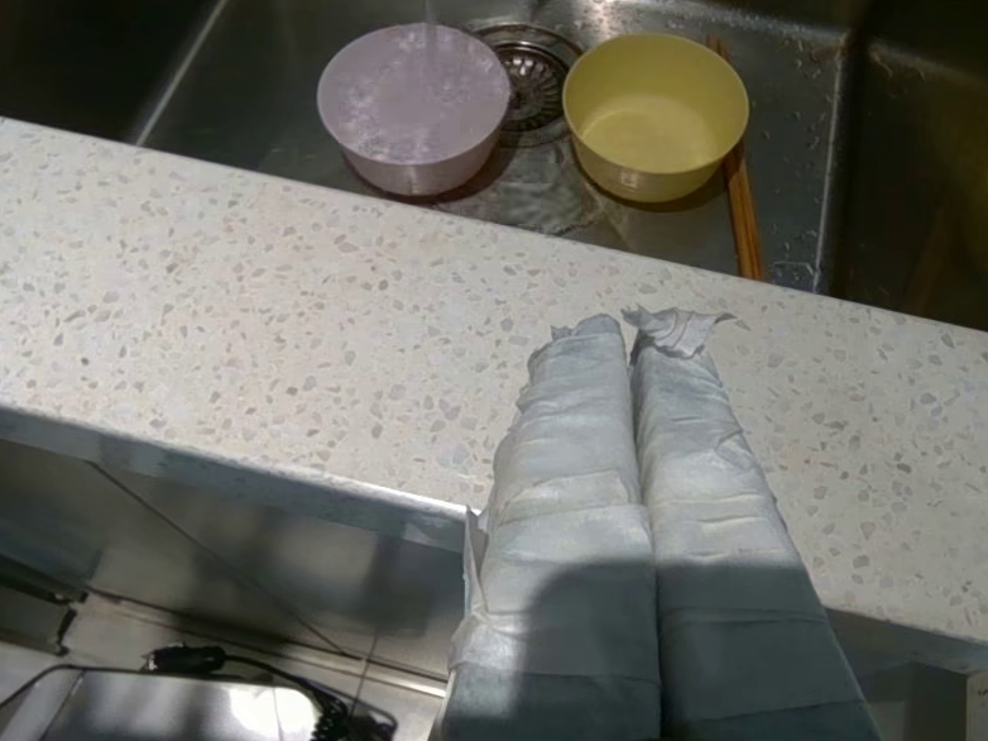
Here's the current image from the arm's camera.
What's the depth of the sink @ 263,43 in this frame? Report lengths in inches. around 23.7 in
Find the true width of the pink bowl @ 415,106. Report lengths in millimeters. around 121 mm
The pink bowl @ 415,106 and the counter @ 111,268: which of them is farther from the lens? the pink bowl
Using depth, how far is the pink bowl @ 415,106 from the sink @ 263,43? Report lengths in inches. around 6.4 in
